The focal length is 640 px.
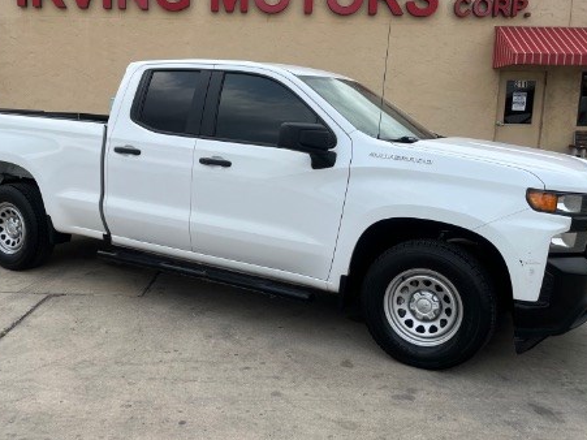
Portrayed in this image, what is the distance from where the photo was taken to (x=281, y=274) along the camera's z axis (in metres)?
4.49

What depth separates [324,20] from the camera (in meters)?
13.3

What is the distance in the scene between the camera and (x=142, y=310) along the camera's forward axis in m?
5.02

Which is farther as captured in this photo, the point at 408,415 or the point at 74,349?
the point at 74,349

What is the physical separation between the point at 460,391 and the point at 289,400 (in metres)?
1.05

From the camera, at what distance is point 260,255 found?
4.50 meters

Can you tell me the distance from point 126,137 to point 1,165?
1.71 metres

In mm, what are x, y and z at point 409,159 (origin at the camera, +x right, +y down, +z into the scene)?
(717, -377, 4026)

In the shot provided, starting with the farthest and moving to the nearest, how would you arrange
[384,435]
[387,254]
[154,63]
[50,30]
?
[50,30] → [154,63] → [387,254] → [384,435]

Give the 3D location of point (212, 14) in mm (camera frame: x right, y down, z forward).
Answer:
(-1703, -4322, 13333)

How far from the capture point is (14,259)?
5797mm

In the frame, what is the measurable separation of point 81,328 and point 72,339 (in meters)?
0.20

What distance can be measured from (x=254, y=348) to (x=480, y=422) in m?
1.56

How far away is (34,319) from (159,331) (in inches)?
38.5

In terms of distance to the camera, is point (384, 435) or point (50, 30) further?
point (50, 30)

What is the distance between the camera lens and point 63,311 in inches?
193

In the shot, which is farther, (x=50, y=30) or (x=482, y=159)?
(x=50, y=30)

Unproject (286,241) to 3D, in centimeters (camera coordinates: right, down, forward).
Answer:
(-5, 15, 438)

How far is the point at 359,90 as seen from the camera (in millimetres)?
5205

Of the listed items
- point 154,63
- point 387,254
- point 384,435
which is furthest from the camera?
point 154,63

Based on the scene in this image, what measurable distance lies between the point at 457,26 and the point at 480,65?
0.94 meters

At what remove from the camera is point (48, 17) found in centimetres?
1329

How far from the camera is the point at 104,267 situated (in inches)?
243
